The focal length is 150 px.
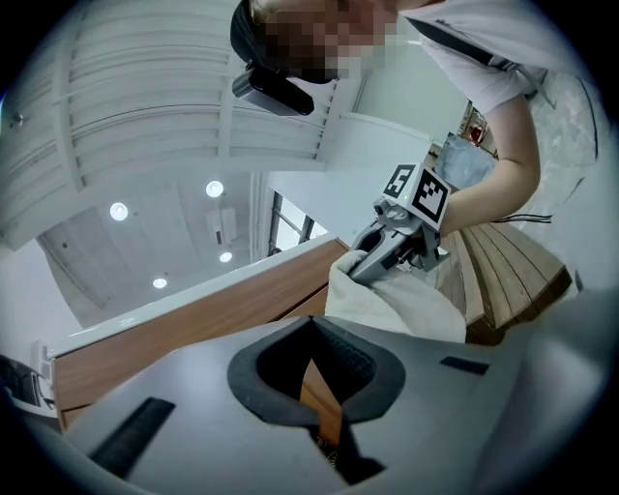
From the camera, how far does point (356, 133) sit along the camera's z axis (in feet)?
7.510

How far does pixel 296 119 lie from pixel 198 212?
4490mm

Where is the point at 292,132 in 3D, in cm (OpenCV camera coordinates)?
(-31.6, -208.3, 227.4)

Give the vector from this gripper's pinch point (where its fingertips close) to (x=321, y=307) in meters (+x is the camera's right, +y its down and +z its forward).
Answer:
(0.010, 0.039, 0.099)

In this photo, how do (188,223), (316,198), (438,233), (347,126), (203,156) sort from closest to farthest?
(438,233)
(203,156)
(347,126)
(316,198)
(188,223)

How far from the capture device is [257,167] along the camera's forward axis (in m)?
2.064

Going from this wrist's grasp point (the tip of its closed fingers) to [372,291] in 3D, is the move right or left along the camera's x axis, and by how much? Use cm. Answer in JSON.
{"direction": "right", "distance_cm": 8.0}

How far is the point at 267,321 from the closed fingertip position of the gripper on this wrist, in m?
0.102

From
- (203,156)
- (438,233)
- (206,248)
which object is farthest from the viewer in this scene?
(206,248)

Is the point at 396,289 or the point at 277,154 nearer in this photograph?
the point at 396,289

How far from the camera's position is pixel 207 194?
4274 millimetres

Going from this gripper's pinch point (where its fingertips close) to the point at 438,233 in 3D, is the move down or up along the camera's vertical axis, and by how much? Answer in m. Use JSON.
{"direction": "up", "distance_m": 0.072}

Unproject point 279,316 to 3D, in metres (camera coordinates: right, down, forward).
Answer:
(-0.042, 0.095, 0.185)

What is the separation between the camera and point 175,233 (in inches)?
164.79

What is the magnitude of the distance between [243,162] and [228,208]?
391.3 centimetres

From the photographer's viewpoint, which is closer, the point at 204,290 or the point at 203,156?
the point at 204,290

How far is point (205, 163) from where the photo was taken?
1.534 metres

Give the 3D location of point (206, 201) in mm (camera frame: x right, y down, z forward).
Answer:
(-3623, -1576, 4391)

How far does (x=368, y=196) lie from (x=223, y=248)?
620.0 centimetres

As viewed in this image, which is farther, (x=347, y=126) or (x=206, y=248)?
(x=206, y=248)

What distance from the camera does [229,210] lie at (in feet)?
16.702

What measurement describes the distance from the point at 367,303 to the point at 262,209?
5915mm

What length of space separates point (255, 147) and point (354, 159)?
5.933ft

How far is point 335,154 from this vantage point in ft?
9.048

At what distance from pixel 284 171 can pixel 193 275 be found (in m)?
6.077

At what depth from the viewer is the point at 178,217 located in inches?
156.22

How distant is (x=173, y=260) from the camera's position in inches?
182.58
